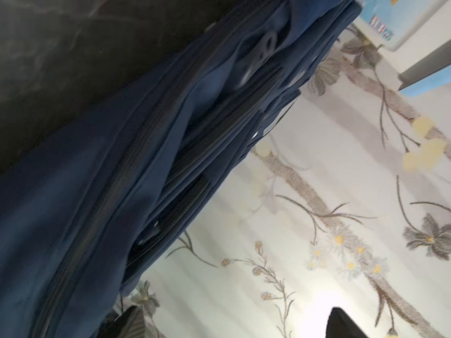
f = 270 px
If the gripper moved sideways into the zipper teeth near (71, 258), which side of the gripper, right or left, would trail behind the contact, as the camera sees it?
(1) left
(2) right

2

Suppose the lens faces south horizontally: is the zipper teeth near (71, 258) more to the east or west of the image centre?
(1) west
(2) east

2

